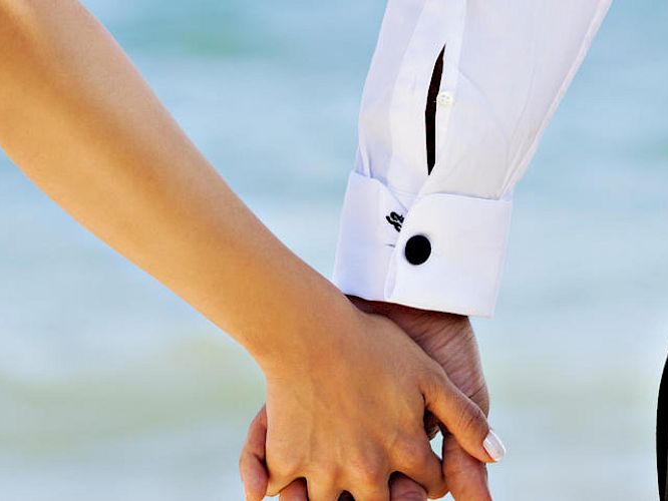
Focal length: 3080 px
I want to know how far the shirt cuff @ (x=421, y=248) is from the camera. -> roughly 1.88 metres
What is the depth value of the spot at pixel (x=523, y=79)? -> roughly 1.87 metres
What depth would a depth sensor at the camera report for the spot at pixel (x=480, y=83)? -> roughly 1.86 metres
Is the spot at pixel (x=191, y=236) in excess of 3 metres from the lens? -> nope
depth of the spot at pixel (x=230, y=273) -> roughly 1.72 metres
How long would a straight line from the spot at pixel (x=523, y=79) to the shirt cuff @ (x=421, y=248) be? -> roughly 0.12 metres
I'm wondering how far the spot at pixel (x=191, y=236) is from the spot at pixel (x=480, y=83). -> roughly 0.26 metres
